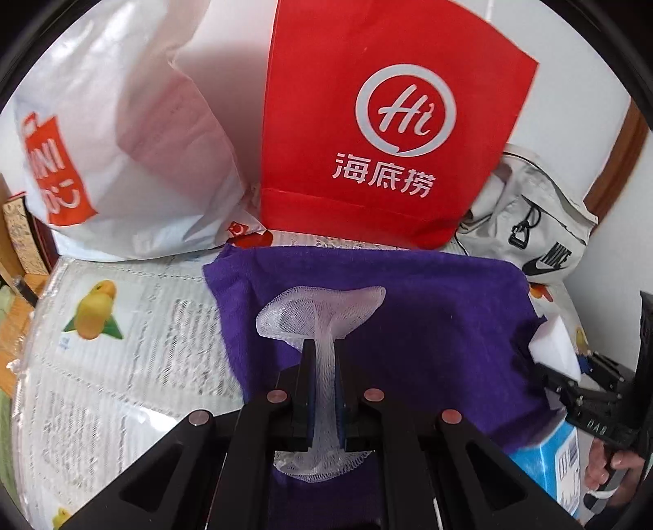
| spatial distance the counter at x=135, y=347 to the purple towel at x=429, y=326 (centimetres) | 26.6 |
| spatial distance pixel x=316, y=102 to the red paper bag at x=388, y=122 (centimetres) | 5.9 |
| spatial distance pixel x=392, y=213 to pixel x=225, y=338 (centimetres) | 19.4 |
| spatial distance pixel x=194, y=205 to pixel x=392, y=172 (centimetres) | 17.5 |
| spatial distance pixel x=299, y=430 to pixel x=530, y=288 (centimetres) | 44.3 |
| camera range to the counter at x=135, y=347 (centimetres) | 16.0 |
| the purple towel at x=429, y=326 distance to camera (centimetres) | 22.4 |
